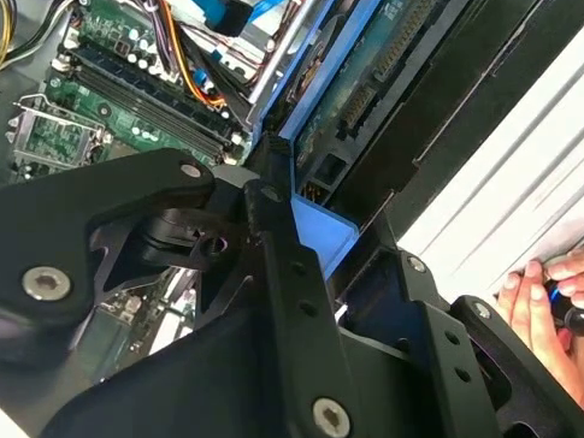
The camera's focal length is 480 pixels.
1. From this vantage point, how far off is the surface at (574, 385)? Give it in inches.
18.1
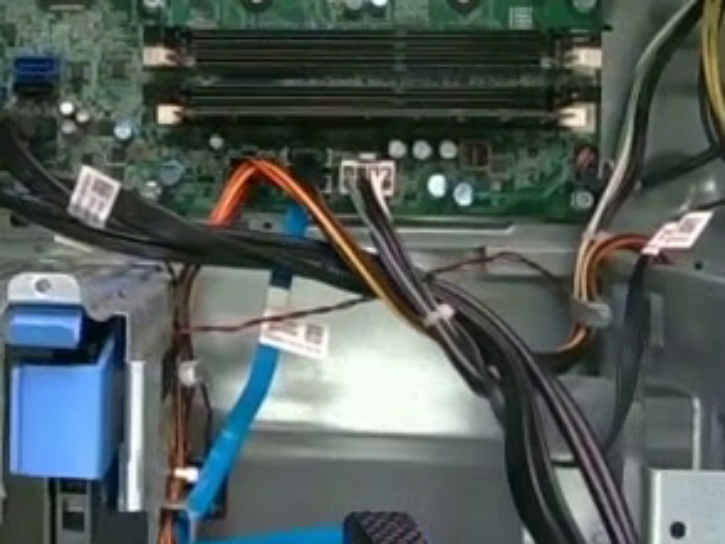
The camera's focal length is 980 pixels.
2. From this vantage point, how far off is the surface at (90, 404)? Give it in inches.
8.9
